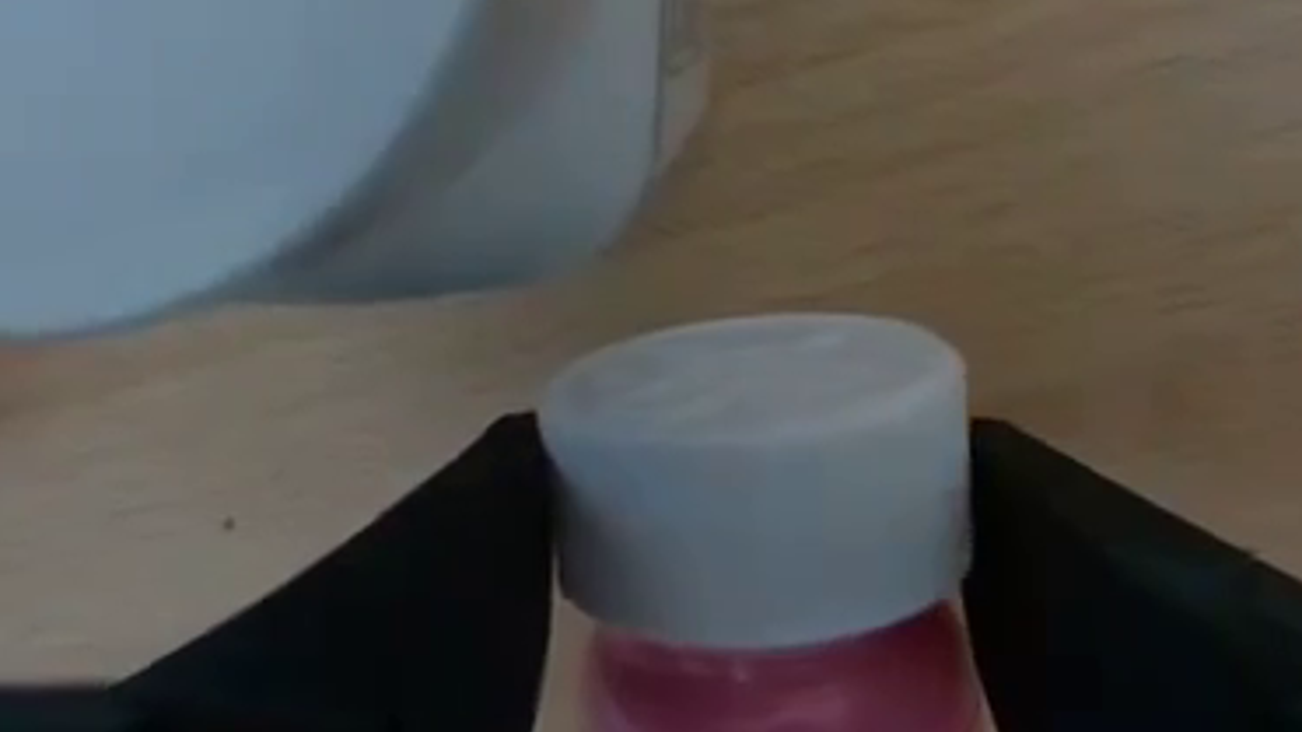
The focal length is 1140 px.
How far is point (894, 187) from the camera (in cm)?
11.4
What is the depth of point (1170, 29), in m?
0.106
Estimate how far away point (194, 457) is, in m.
0.131
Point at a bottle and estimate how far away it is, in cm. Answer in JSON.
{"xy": [750, 436], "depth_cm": 8.4}
